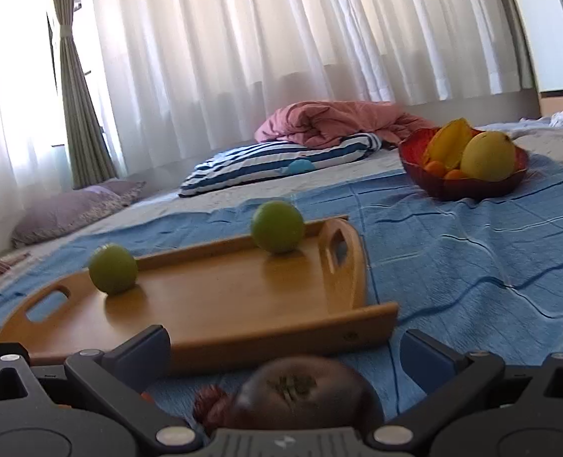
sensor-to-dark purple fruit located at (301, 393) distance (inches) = 5
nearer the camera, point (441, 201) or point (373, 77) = point (441, 201)
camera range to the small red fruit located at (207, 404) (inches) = 7
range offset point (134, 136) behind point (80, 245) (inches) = 44
